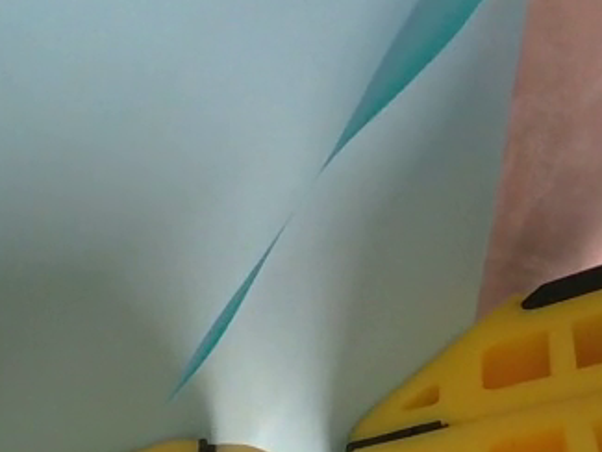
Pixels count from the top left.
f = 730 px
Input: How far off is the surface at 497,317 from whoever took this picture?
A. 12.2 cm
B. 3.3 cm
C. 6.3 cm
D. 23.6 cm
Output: A.
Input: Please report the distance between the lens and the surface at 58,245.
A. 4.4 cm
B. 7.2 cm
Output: B.
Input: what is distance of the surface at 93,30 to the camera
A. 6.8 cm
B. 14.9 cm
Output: A.
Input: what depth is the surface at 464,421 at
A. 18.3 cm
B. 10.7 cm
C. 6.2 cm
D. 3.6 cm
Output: B.
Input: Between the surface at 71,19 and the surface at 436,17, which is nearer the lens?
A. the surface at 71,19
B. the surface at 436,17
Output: A.
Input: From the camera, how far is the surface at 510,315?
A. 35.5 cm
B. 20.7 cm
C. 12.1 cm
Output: C.
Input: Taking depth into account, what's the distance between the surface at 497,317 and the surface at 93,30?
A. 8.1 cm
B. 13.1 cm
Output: A.
